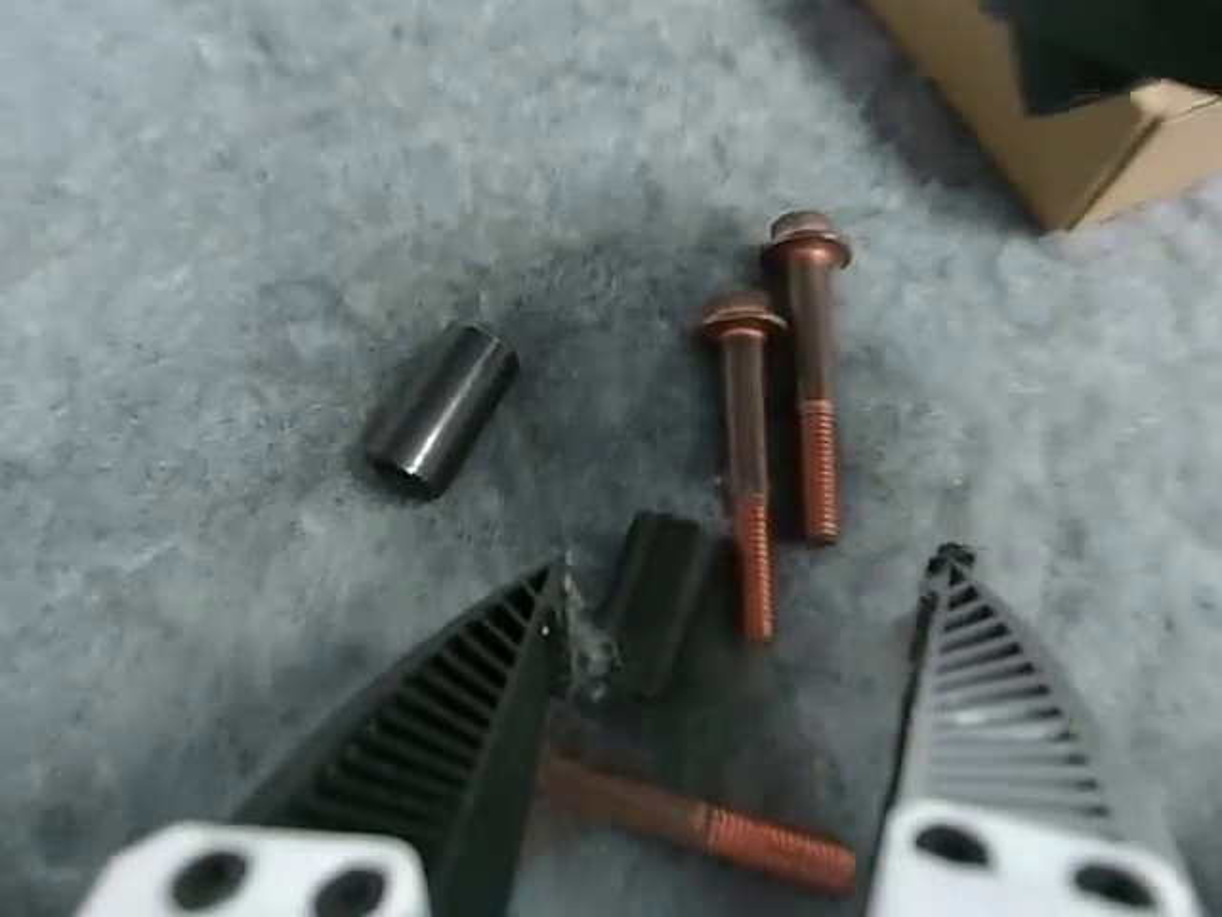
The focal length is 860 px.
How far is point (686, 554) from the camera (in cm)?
15.9
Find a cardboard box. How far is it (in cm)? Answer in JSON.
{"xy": [1100, 157], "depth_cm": 18.4}
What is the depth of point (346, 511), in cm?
17.3
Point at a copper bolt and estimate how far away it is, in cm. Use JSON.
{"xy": [808, 249], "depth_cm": 19.0}
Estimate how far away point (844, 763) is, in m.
0.157
